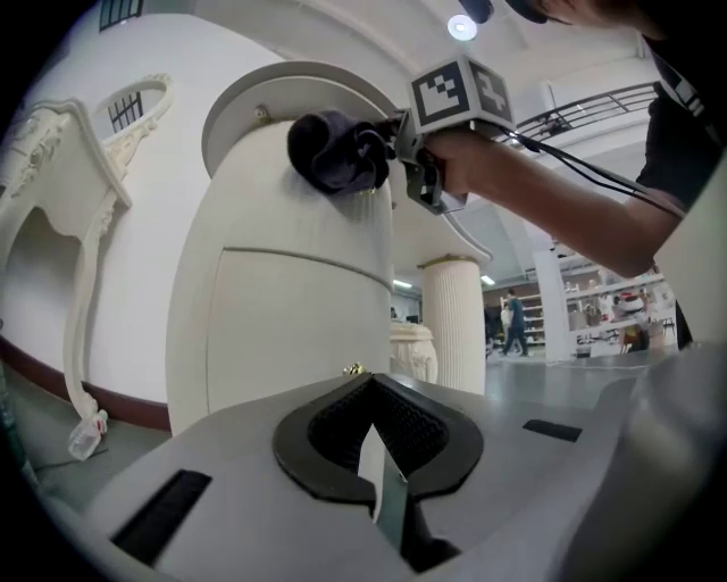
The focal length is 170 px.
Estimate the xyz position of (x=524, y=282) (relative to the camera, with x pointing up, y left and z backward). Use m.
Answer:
(0.235, -5.248, -4.648)

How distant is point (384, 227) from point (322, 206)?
110 mm

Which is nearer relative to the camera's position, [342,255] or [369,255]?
[342,255]

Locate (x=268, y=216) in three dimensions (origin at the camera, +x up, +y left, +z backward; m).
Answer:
(0.072, 0.098, -0.149)

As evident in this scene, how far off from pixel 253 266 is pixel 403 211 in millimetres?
421

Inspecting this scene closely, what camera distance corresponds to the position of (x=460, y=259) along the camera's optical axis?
0.701 m

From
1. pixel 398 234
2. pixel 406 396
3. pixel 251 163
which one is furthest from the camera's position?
pixel 398 234

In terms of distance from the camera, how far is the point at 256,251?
0.463 feet

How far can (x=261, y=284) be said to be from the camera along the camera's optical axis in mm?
140

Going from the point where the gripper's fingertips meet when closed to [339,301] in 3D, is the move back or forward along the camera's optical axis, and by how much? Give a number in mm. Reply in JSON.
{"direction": "forward", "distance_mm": 65}

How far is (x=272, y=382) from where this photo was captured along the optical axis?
0.128 m

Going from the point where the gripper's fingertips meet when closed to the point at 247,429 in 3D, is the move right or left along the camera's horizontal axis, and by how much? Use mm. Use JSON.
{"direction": "left", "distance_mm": 53}

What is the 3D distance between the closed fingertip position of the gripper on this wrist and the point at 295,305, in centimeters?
9.3

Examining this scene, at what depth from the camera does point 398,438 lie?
7.7cm

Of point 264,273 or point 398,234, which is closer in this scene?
point 264,273

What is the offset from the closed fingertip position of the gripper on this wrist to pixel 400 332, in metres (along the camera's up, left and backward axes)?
(-0.054, -0.071, -0.307)

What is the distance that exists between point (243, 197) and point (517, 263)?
5.973 metres

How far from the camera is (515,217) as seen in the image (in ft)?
8.421

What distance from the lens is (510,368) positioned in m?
1.457

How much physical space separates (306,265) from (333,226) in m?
0.054

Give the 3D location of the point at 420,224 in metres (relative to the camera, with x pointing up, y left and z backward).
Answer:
(0.202, -0.163, -0.505)

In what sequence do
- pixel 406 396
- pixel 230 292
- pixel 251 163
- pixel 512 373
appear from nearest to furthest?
pixel 406 396
pixel 230 292
pixel 251 163
pixel 512 373

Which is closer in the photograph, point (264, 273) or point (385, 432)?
point (385, 432)

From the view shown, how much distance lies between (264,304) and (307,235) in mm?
76

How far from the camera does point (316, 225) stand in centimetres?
16.7

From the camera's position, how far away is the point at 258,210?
0.483 feet

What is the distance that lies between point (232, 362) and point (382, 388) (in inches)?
5.06
